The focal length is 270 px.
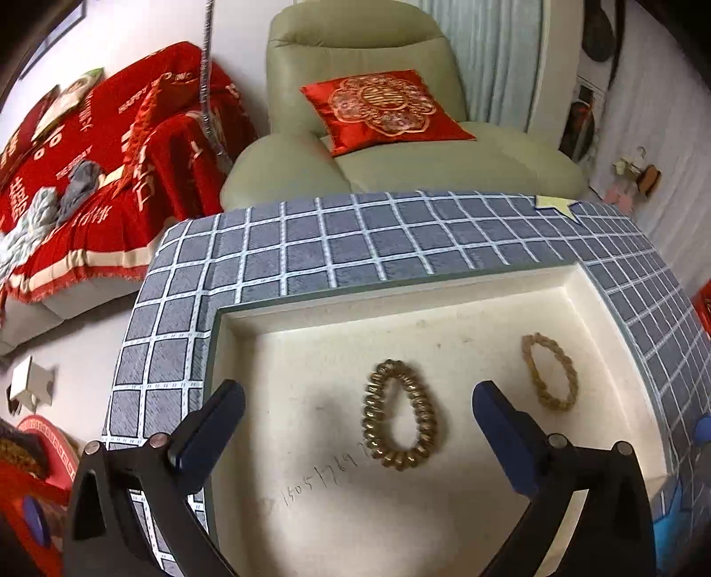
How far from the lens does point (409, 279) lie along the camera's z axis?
0.171 meters

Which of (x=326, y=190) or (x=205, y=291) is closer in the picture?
(x=205, y=291)

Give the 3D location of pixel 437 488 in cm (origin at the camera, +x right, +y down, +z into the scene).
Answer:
(4.3, 10.0, 11.9)

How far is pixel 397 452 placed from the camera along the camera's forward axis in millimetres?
127

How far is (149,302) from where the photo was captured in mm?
200

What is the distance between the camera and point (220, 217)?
0.900ft

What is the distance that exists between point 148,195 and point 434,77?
1055 mm

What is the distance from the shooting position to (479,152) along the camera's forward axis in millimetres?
582

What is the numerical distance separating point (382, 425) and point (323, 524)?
0.219 feet

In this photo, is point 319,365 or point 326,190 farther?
point 326,190

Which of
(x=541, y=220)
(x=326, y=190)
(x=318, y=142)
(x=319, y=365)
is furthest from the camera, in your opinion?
(x=318, y=142)

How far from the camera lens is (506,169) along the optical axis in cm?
53.8

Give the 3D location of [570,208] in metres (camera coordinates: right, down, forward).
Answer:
(0.311, -0.140, 0.297)

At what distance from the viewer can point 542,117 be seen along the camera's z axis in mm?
748

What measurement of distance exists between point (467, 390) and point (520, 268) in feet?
0.328

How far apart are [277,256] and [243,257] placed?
3.5 centimetres

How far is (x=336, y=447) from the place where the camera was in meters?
0.136
